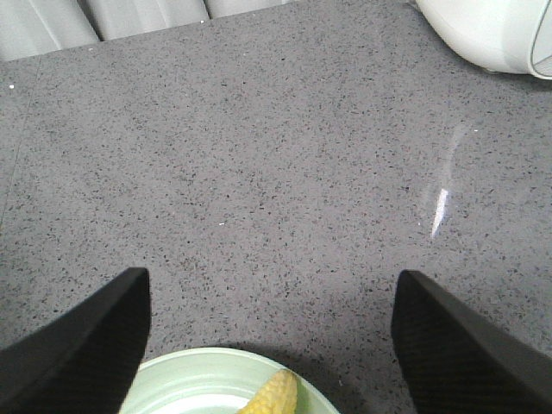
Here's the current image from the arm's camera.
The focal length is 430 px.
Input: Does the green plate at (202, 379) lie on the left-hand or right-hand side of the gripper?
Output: left
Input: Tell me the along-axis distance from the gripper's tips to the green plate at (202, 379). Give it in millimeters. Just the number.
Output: 93
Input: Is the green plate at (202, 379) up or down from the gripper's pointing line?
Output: down
